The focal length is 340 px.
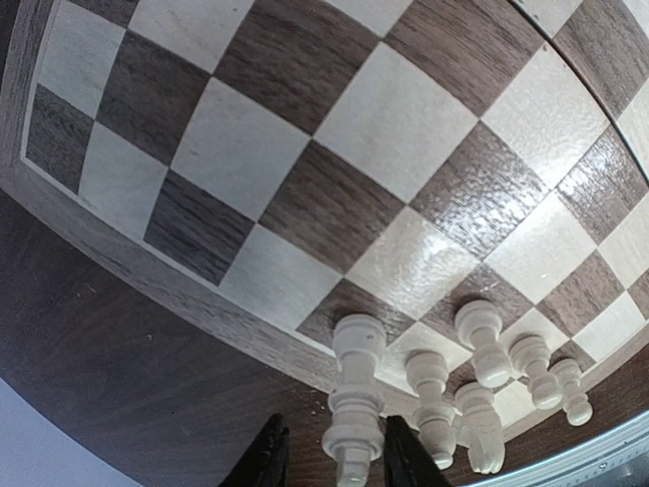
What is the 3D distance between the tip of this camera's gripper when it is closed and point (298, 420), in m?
0.116

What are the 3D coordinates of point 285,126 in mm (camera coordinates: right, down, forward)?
(-12, -32, 81)

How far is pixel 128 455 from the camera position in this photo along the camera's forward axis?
28.8cm

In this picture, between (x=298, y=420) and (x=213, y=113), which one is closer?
(x=213, y=113)

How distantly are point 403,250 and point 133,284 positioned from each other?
0.099 metres

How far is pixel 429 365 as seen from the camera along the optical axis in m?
0.115

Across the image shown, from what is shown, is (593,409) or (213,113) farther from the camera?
(593,409)

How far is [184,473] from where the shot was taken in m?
0.285

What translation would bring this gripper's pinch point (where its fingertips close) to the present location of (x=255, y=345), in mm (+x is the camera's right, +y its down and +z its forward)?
(-31, -18, 31)

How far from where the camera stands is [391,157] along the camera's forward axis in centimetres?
8.3

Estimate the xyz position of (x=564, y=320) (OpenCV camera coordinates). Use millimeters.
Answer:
(86, 25, 107)

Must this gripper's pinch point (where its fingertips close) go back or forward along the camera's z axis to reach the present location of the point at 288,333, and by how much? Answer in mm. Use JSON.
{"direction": "forward", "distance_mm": 26}

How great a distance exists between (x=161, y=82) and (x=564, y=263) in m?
0.132

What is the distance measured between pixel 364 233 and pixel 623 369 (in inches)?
8.21

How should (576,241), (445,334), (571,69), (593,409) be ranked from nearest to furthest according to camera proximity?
(571,69)
(576,241)
(445,334)
(593,409)

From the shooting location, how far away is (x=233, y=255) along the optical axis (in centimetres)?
10.3

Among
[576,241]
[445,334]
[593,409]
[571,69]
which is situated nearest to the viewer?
[571,69]

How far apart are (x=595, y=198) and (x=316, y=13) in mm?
93

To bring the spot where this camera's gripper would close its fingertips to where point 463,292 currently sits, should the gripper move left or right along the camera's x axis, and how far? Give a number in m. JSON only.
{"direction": "right", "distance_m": 0.040}

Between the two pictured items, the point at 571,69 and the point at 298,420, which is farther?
the point at 298,420

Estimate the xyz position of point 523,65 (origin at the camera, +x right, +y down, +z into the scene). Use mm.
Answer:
(46, -46, 66)

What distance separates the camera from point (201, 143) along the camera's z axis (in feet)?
0.277

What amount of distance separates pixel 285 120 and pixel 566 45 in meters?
0.076

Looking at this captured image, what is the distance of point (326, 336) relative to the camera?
0.118 m

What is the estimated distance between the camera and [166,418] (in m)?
0.217

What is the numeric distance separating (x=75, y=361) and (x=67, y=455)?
0.898ft

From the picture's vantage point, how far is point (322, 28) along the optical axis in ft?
0.221
